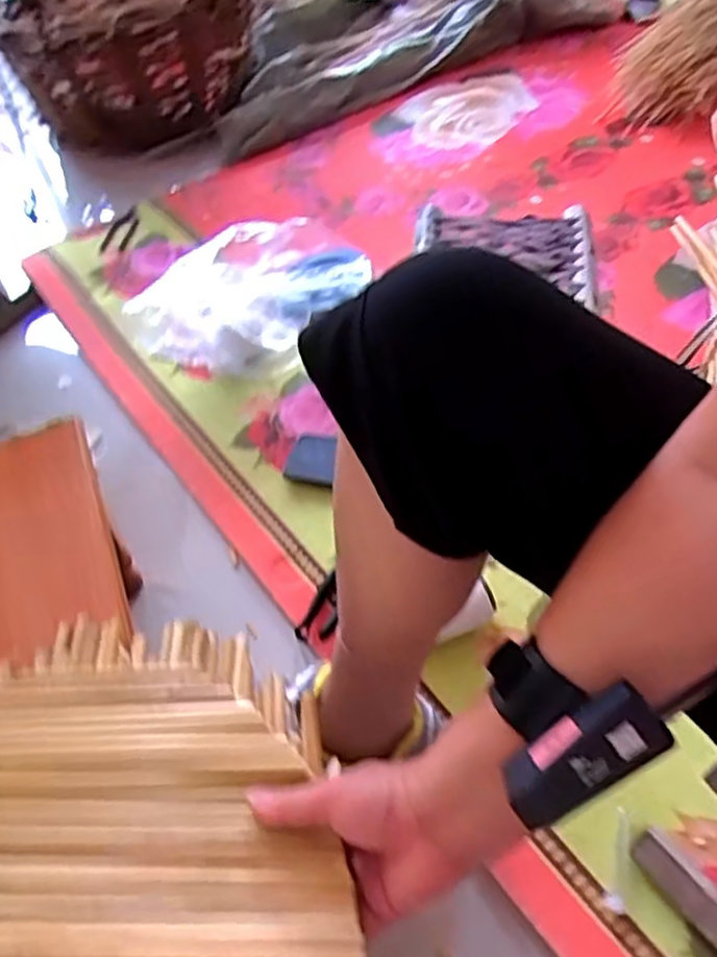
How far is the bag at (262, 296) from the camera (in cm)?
103.8
